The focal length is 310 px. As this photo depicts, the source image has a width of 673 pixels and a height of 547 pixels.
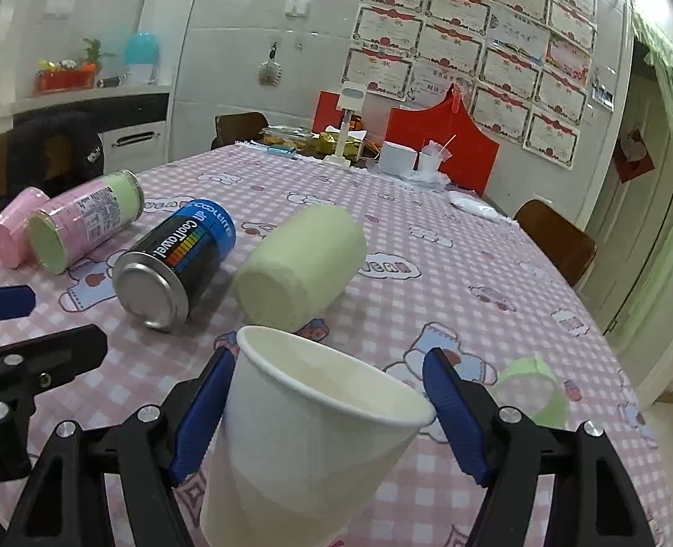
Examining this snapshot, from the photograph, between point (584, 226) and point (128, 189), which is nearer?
point (128, 189)

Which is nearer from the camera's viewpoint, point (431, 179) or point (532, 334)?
point (532, 334)

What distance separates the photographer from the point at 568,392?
239 millimetres

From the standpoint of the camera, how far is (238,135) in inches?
34.60

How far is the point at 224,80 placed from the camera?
46.22 inches

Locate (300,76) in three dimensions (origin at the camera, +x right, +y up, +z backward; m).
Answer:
(-0.145, 0.822, -1.131)

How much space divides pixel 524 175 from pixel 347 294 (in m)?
1.253

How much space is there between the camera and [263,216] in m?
0.412

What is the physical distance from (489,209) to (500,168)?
62.5 cm

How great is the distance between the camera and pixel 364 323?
0.270 metres

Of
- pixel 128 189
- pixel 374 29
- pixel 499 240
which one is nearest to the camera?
pixel 128 189

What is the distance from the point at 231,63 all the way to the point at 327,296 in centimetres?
139.6

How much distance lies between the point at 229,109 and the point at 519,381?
1469 millimetres

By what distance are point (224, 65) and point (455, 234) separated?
1281 millimetres

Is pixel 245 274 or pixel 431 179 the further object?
pixel 431 179

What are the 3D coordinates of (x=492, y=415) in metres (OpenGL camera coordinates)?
(0.043, -0.039, -0.073)

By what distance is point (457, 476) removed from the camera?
15.6 centimetres

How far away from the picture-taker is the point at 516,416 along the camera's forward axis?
68 mm

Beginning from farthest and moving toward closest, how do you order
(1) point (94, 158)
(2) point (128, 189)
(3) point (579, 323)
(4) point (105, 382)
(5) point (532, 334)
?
(1) point (94, 158) → (3) point (579, 323) → (5) point (532, 334) → (2) point (128, 189) → (4) point (105, 382)

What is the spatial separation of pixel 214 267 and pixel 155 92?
1428mm

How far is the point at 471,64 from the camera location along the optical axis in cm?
98.1

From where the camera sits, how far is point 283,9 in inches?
38.65

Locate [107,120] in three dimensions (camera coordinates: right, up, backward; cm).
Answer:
(-91.6, 61.8, -90.9)
